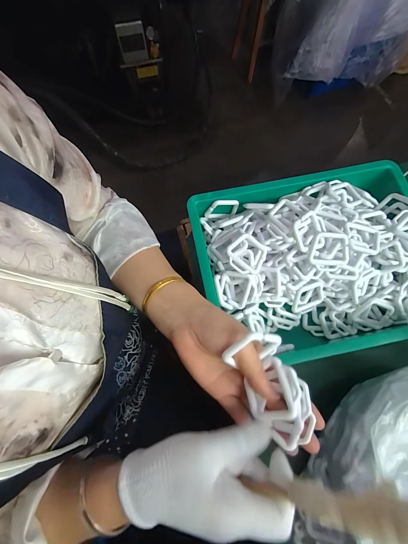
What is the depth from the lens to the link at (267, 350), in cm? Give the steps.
Edge pixels: (223, 362), (279, 335)
Real size across the line of sight ≈ 5.8 cm
Size in pixels = √((279 − 223)² + (362 − 335)²) = 62 px
Focal length ≈ 250 px
Distance from the camera = focal length × real size / size in pixels = 250 × 5.8 / 62 = 23.4 cm
